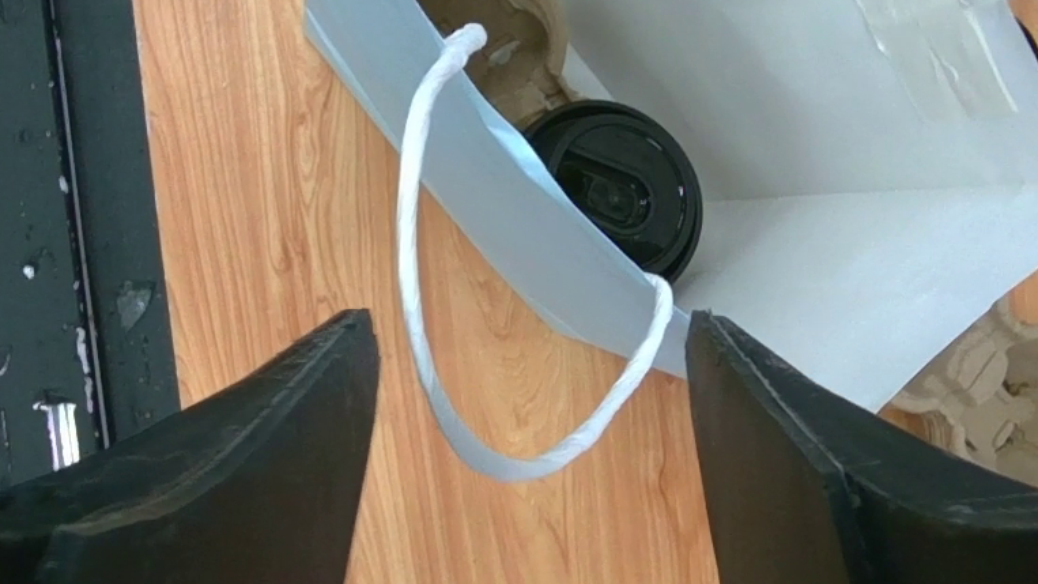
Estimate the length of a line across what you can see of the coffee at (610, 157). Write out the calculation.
Real span ≈ 8.2 cm
Edges: (560, 107), (697, 244)
Span in the image = √((697 − 560)² + (244 − 107)²) = 194 px
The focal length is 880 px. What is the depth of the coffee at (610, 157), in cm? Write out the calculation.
Distance = focal length × real span ÷ span in the image = 880 × 8.2 ÷ 194 = 37.2 cm
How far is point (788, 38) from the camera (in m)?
0.318
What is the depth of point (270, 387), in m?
0.106
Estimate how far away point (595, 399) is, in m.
0.491
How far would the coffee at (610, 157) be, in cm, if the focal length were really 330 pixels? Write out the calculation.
Distance = focal length × real span ÷ span in the image = 330 × 8.2 ÷ 194 = 13.9 cm
